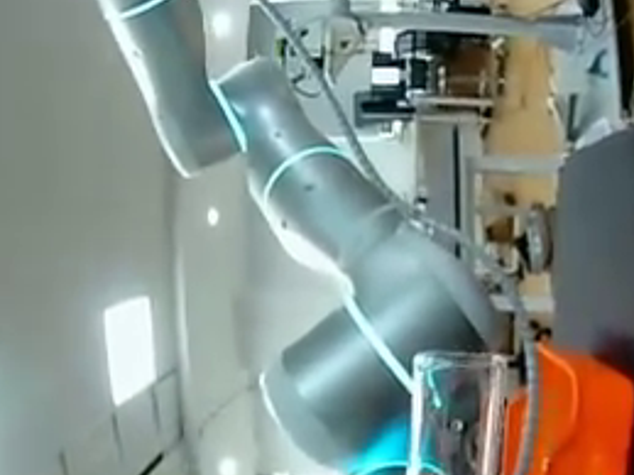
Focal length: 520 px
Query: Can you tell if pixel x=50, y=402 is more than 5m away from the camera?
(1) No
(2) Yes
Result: (1)
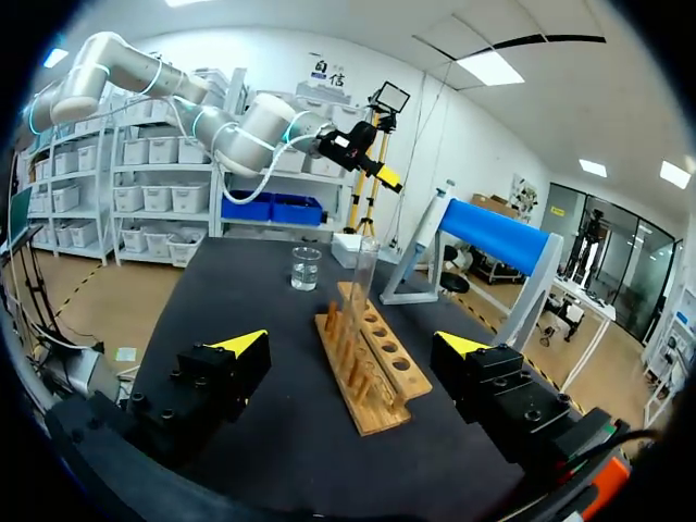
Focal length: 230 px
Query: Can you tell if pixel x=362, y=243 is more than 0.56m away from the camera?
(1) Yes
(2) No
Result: (2)
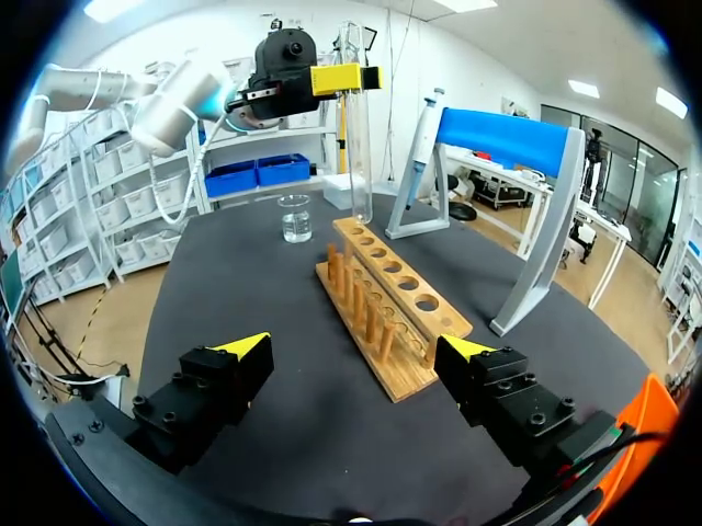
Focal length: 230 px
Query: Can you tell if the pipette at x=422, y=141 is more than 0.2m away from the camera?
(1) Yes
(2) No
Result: (1)
